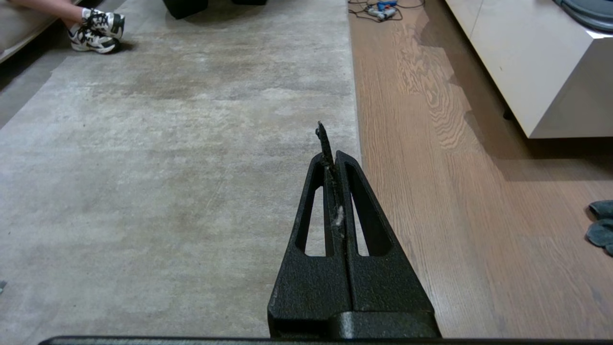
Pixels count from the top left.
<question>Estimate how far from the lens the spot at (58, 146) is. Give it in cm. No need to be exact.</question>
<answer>114 cm</answer>
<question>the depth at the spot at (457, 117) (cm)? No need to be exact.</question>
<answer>111 cm</answer>
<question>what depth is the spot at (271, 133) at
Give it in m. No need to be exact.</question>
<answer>1.11 m</answer>
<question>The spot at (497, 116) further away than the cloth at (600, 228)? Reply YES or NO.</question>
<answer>YES</answer>
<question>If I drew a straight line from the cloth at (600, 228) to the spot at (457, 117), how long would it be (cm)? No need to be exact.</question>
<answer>52 cm</answer>
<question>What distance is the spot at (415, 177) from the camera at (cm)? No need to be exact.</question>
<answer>95 cm</answer>
